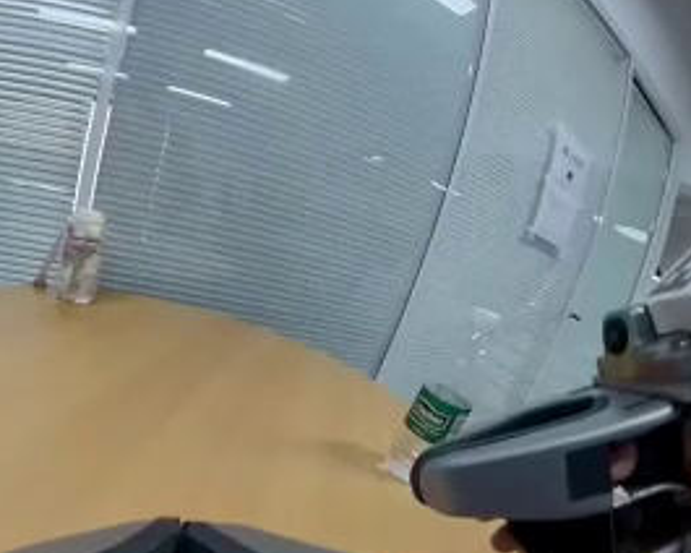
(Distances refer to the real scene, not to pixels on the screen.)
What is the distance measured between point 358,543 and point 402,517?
84mm

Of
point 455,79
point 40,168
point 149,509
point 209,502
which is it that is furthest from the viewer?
point 455,79

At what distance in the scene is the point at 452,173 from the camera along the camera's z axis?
1.401 m

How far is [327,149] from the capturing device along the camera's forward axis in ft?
3.658

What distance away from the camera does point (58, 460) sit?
24.5 cm

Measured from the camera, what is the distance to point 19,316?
0.462 meters

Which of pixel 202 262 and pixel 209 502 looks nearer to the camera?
pixel 209 502

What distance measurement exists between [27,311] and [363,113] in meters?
1.012

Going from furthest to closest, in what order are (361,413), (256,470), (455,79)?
(455,79), (361,413), (256,470)

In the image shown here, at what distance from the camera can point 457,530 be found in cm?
40.7

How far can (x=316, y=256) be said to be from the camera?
117.4 centimetres

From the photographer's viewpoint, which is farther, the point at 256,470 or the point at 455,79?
the point at 455,79

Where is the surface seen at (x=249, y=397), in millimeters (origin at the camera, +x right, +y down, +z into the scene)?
(-125, 166, 516)

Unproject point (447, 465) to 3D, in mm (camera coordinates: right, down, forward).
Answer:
(43, 71, 151)

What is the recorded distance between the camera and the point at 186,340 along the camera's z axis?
0.632 meters

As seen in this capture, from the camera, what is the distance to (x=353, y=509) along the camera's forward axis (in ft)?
1.211

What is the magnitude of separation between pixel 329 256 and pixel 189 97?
1.922ft

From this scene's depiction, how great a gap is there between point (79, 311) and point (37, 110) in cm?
52.1

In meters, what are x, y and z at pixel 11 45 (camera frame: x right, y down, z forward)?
(-0.678, -0.573, 0.623)

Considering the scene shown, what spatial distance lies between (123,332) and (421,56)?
117.9 centimetres

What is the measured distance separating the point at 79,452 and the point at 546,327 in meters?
2.143

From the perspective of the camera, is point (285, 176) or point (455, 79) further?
point (455, 79)

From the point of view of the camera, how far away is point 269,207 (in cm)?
105.7
